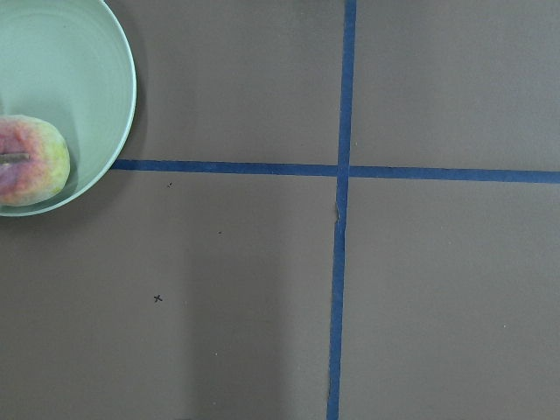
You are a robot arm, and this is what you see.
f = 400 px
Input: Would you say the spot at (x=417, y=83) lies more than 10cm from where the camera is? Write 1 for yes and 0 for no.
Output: 1
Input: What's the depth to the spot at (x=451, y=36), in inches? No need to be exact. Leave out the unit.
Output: 14
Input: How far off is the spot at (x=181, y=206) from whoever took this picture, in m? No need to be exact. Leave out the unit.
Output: 0.38
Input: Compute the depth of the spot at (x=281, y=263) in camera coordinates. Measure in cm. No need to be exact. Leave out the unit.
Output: 37
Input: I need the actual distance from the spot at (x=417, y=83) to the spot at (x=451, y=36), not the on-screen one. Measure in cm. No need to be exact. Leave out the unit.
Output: 5
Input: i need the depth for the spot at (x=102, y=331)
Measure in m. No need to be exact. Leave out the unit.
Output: 0.38
